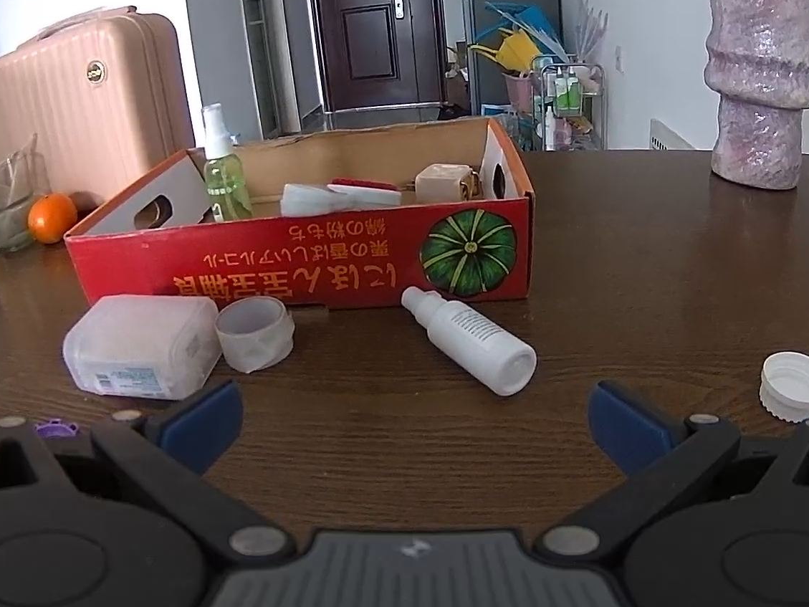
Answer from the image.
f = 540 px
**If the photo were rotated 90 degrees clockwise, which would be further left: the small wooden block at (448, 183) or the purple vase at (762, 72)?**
the small wooden block

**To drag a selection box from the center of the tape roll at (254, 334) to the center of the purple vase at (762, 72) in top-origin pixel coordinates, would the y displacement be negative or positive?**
negative

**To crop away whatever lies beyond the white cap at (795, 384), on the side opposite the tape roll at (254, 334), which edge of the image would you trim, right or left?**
right

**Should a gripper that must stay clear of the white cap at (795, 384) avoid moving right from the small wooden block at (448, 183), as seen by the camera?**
yes

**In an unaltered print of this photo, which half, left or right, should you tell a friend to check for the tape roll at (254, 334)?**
left

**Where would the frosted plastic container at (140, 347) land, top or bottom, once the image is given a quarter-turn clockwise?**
top

